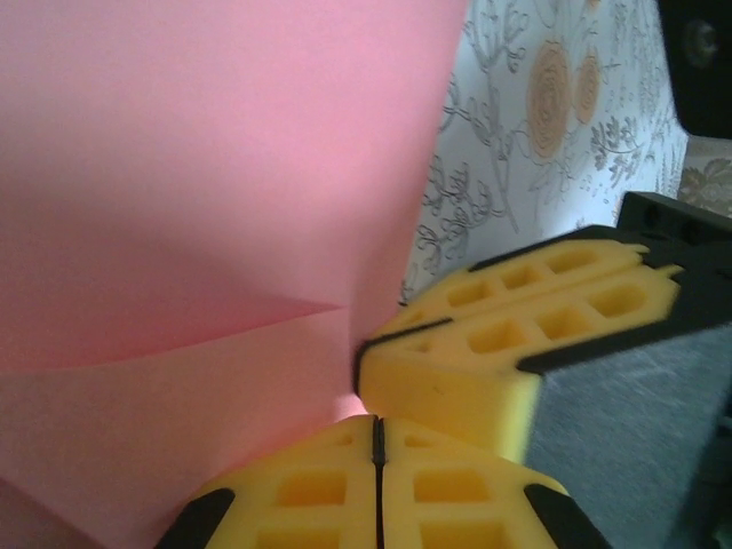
[request] In this picture, how far from the camera is the sheet at pixel [207, 206] (inches)? Reply in plain English.
[reply] About 2.6 in from the camera.
[request] What distance is pixel [307, 296] from the camera at (inches)? Reply in plain English.
[reply] Its depth is about 3.4 in.
[request] Work out how far pixel [255, 145] is from pixel [138, 476]. Give it in inches. Reply in plain English.
[reply] Roughly 2.0 in.
